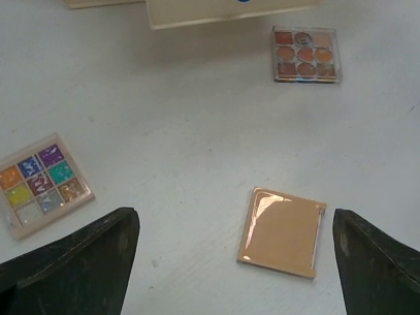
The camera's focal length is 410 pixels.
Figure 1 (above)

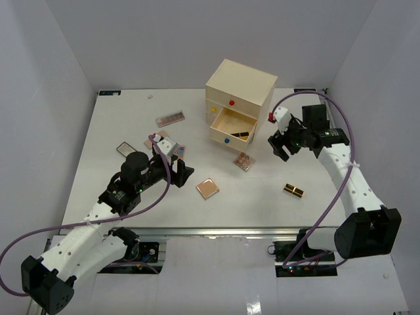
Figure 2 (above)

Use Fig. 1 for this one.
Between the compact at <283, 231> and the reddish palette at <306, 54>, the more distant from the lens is the reddish palette.
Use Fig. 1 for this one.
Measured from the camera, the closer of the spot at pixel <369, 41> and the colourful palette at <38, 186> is the colourful palette at <38, 186>.
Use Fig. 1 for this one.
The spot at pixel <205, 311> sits 32.3 centimeters from the camera.
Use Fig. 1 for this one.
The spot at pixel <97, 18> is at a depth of 44.6 centimeters.
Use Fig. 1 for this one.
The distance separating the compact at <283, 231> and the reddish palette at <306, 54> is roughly 19.6 centimeters.
